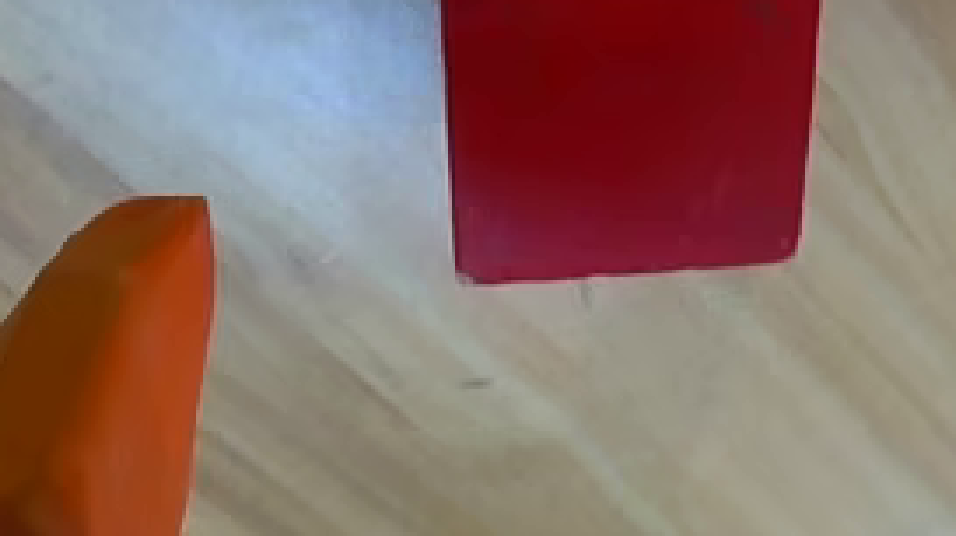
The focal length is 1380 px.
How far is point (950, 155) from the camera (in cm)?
20.3
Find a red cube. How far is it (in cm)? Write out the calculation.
Location: (625, 47)
Endpoints: (446, 67), (816, 44)
Size in the image = sqrt((816 - 446)**2 + (67 - 44)**2) = 371 px
Physical size ~ 3.9 cm
Depth = focal length * physical size / size in the image = 1380 * 3.9 / 371 = 14.5 cm
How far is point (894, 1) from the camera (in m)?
0.190
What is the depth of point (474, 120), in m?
0.147
